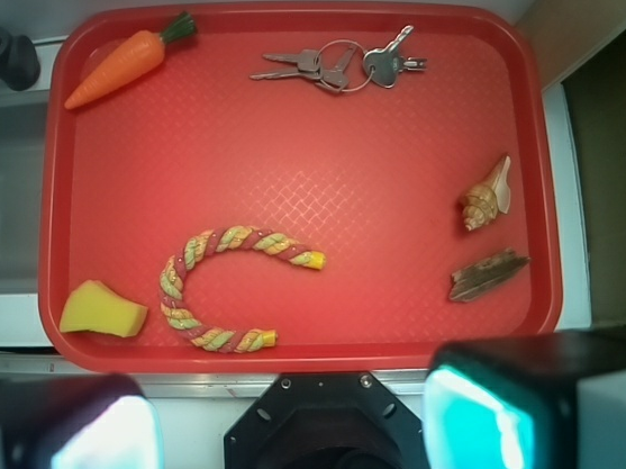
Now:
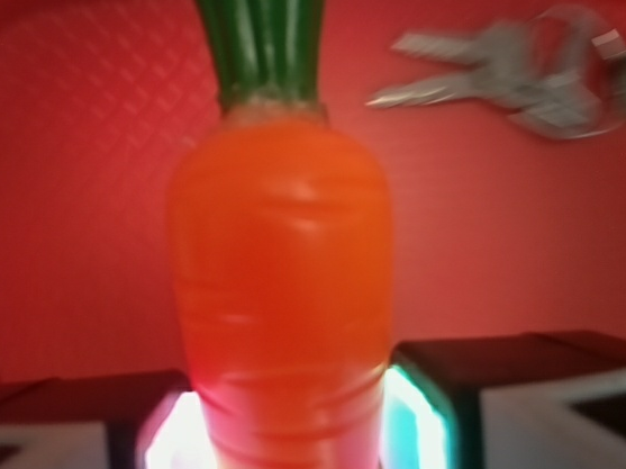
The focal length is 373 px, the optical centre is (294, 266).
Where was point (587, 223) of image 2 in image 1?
[361, 135]
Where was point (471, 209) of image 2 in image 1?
[297, 125]
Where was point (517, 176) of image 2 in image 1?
[321, 111]
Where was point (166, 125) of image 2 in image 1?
[162, 82]
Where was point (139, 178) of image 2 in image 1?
[147, 103]
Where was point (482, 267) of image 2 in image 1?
[303, 152]
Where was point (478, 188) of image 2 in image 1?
[300, 115]
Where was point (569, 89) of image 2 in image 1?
[348, 73]
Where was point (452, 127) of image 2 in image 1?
[288, 89]
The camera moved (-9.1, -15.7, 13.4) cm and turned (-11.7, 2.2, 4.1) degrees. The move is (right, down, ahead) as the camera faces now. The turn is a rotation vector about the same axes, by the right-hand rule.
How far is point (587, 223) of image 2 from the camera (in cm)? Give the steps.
Match in image 1: (361, 135)
Lens distortion: too large to triangulate
Estimated depth ≈ 15.1 cm
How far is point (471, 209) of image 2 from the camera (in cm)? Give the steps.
Match in image 1: (297, 125)
Lens distortion: small
With the camera's turn undone = (297, 125) rotated by (11.7, -2.2, -4.1) degrees = (268, 30)
Shift in x = 268 - 471 = -203 px
Pixels from centre = 268 - 294 = -26 px
Depth = (focal length · move right - pixels from centre · move ahead) / shift = (373 · (-9.1) - (-26) · 13.4) / (-203) = (-3394.3 - (-348.4)) / (-203) = -3045.9 / (-203) = 15.0 cm
